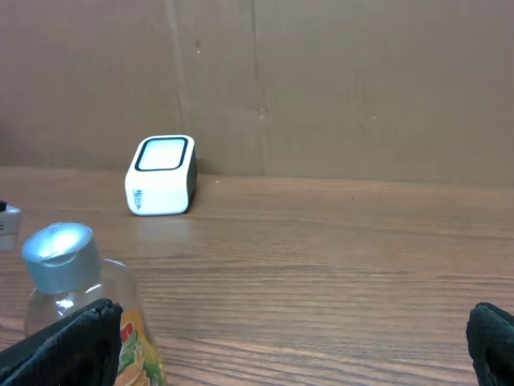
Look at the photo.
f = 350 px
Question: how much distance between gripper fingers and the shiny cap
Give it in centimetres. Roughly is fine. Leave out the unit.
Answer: 14

